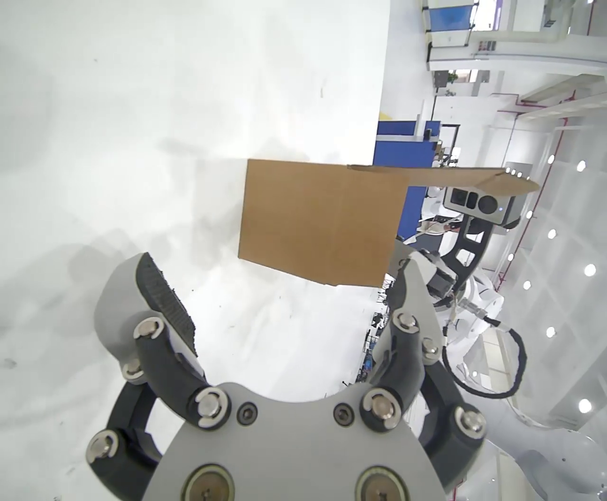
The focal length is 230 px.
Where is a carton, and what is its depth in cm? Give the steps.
Pixel: (317, 229)
Edges: (387, 266), (390, 167)
Size in pixels = √((390 - 387)² + (266 - 167)²) = 99 px
True size ≈ 6.4 cm
Distance from the camera = focal length · true size / size in pixels = 230 · 6.4 / 99 = 14.9 cm
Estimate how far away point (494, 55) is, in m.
3.815
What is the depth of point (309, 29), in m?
0.200
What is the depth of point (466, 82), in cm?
503.8
